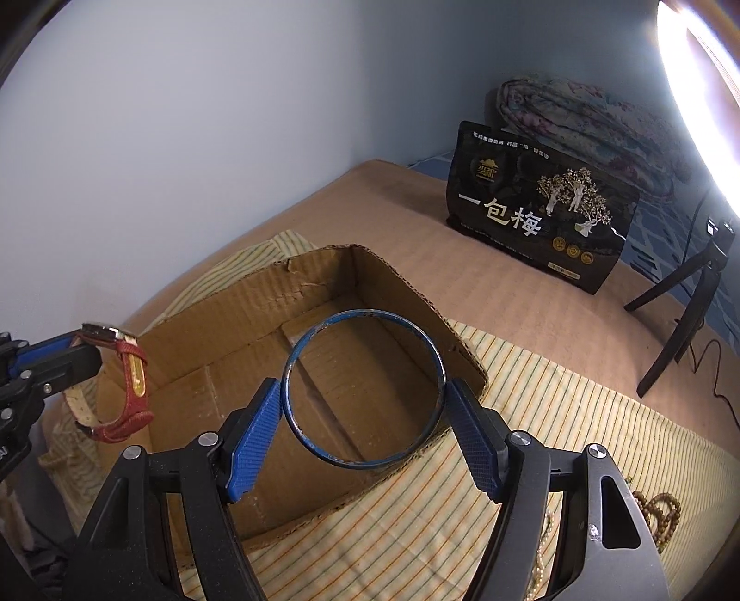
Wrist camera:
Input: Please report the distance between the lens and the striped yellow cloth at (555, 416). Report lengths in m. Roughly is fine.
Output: The depth is 0.18 m.
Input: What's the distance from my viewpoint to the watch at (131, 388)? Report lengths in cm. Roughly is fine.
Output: It's roughly 8 cm from the lens.
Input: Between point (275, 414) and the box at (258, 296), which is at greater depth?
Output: The box at (258, 296) sits farther back.
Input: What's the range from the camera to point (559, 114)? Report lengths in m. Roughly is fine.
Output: It's 0.59 m away.
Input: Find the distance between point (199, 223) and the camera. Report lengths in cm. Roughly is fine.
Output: The depth is 32 cm.
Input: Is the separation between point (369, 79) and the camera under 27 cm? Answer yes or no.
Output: No
